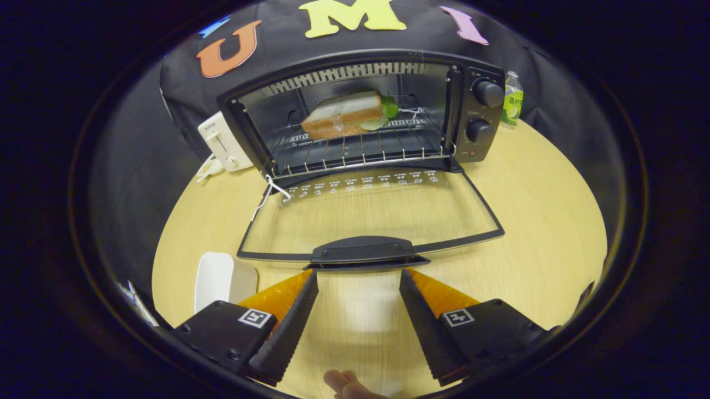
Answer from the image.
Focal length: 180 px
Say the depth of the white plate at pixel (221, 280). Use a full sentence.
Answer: Along the camera's viewing axis, the white plate at pixel (221, 280) is 5.1 inches out.
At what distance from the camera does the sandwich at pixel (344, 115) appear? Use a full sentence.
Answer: The z-distance from the camera to the sandwich at pixel (344, 115) is 7.5 inches.
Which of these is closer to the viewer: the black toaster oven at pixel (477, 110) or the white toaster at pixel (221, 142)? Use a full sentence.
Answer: Checking the black toaster oven at pixel (477, 110) against the white toaster at pixel (221, 142), the one with less depth is the black toaster oven.
